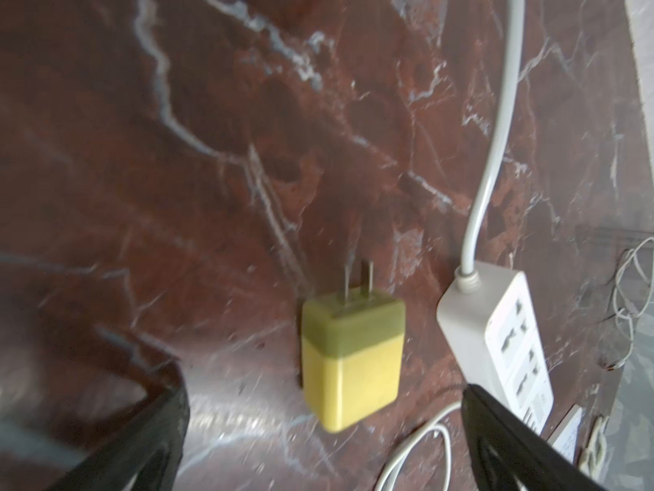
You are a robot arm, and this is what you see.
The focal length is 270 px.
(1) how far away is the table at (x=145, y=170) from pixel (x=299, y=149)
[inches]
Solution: roughly 2.1 inches
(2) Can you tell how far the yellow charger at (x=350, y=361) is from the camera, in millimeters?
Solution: roughly 105 millimeters
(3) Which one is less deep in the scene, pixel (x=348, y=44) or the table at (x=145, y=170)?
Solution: the table at (x=145, y=170)
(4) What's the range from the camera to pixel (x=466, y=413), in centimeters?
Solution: roughly 9.4 centimeters
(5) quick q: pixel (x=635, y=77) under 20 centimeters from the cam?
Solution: no
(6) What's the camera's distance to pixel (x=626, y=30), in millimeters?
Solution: roughly 286 millimeters
